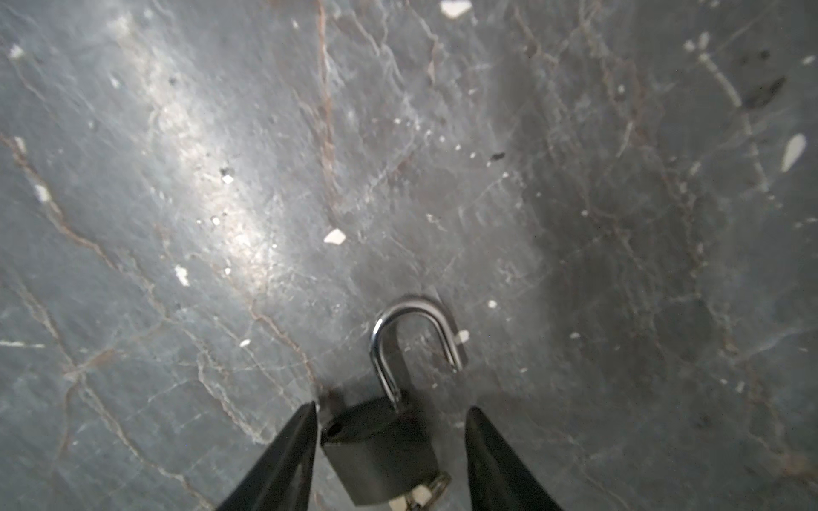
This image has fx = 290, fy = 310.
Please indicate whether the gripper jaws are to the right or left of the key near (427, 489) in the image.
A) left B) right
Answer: A)
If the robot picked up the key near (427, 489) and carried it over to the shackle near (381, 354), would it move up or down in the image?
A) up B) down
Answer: A)
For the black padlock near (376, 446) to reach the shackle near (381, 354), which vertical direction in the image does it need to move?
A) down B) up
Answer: B)
